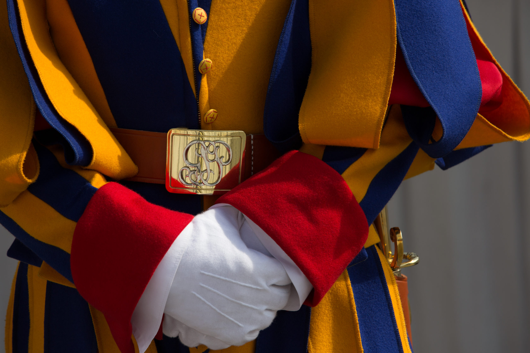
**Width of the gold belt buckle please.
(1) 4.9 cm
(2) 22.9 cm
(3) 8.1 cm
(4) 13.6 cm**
3

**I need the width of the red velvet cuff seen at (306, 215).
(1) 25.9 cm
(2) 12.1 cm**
2

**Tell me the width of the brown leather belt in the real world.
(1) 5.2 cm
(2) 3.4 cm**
1

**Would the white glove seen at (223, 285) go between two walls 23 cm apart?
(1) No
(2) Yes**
2

